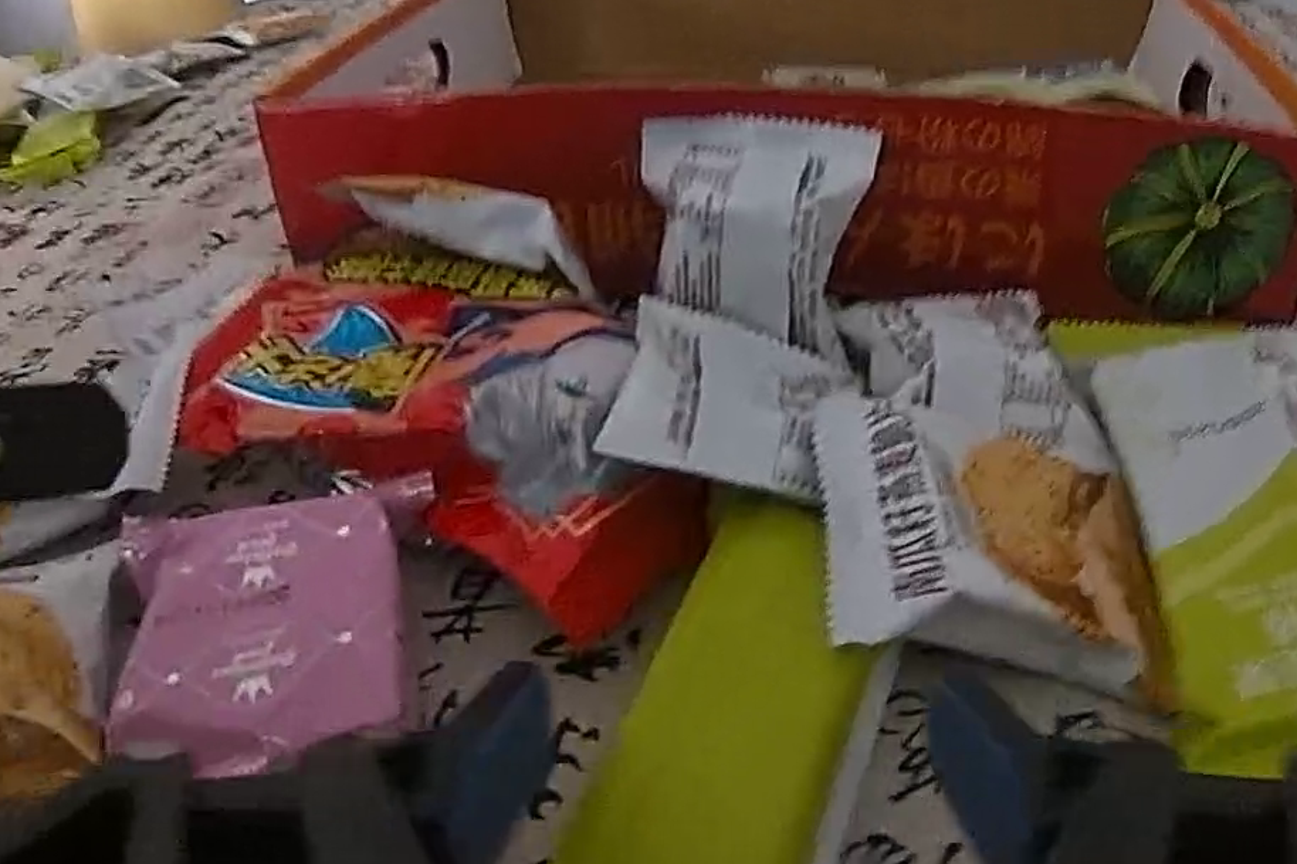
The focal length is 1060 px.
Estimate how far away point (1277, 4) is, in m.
1.671
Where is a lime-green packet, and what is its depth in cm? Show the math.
Pixel: (725, 776)
Edge pixels: (615, 735), (840, 840)
Span in the image = √((840 - 615)² + (840 - 735)²) = 248 px
True span ≈ 4.0 cm
Depth = focal length · true span / span in the image = 1060 · 4.0 / 248 = 17.1 cm
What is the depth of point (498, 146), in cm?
29.1
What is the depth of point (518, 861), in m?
0.169
